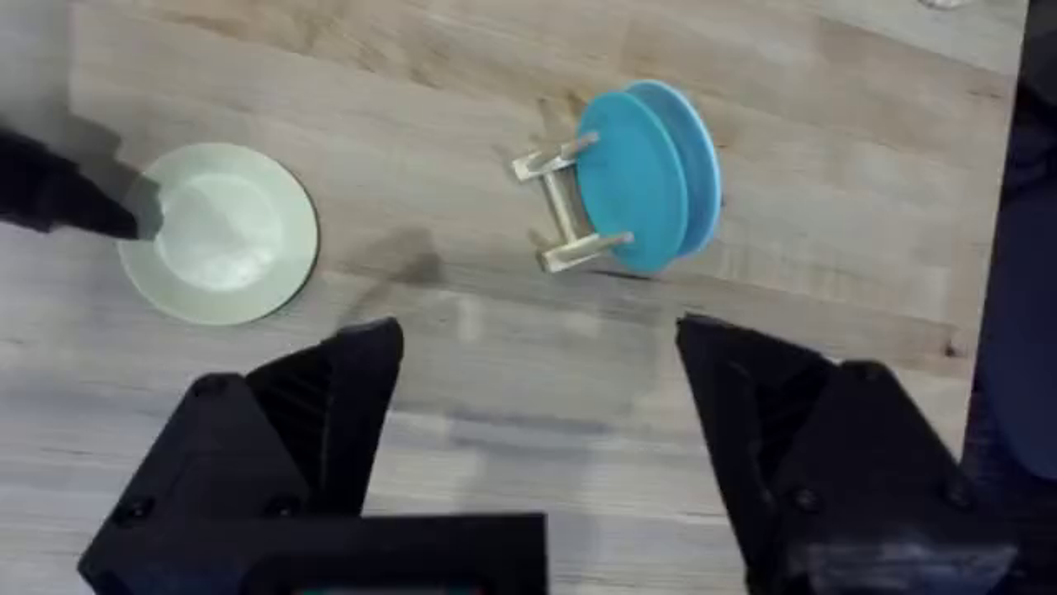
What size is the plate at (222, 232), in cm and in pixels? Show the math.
Actual size ≈ 11.5 cm
Edges: (192, 323), (250, 149)
Apparent size = √((250 − 192)² + (323 − 149)²) = 183 px
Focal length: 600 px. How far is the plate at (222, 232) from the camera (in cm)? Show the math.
Depth = focal length × actual size / apparent size = 600 × 11.5 / 183 = 37.7 cm
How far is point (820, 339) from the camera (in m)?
0.495
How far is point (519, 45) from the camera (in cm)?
43.2
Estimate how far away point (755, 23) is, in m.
0.478
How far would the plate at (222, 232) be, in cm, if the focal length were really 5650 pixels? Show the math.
Depth = focal length × actual size / apparent size = 5650 × 11.5 / 183 = 355.1 cm
